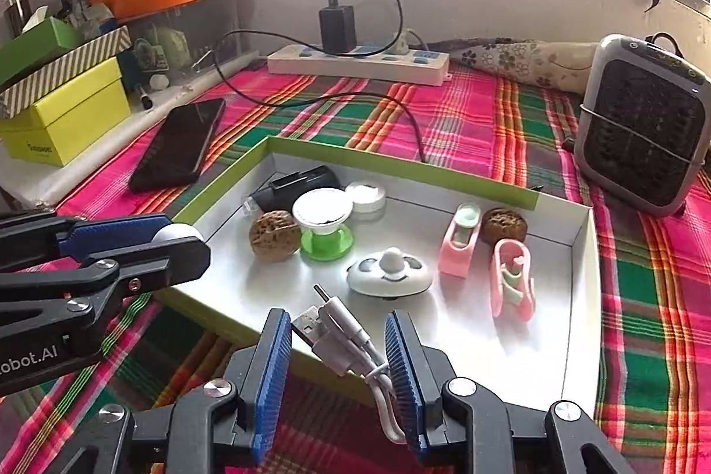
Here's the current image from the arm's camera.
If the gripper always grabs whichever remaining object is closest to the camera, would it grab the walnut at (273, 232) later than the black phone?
no
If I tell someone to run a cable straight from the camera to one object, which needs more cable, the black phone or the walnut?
the black phone
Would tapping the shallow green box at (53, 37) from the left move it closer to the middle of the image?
yes
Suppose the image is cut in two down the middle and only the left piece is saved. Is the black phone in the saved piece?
yes
